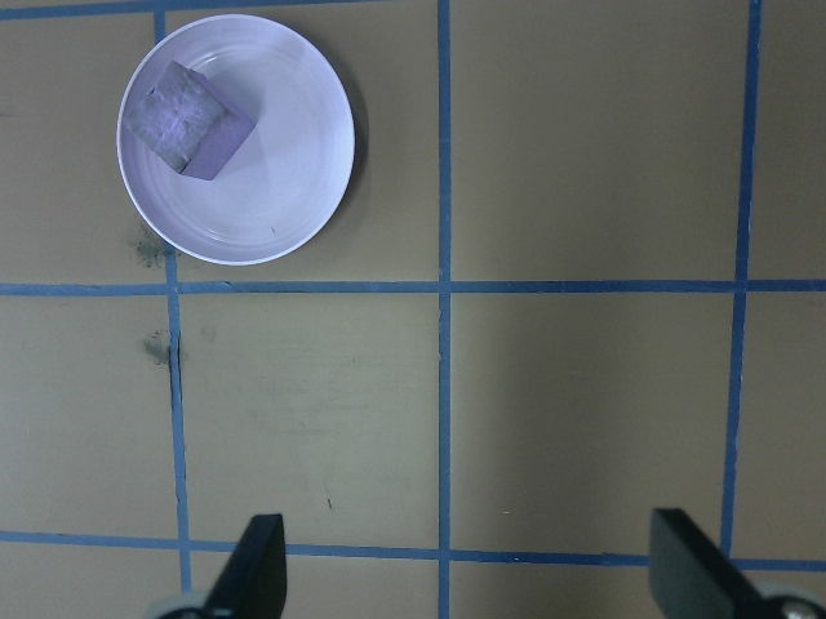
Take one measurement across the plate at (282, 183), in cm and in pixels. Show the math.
Actual size ≈ 19.7 cm
Opposite edges: (116, 139), (354, 139)
Apparent size = 354 − 116 = 238 px
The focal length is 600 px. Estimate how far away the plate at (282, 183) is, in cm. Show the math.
Depth = focal length × actual size / apparent size = 600 × 19.7 / 238 = 49.7 cm
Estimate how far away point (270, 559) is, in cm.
13.0
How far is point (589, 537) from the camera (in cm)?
51.7
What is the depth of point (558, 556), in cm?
52.1
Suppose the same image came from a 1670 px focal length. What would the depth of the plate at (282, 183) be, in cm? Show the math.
Depth = focal length × actual size / apparent size = 1670 × 19.7 / 238 = 138.2 cm
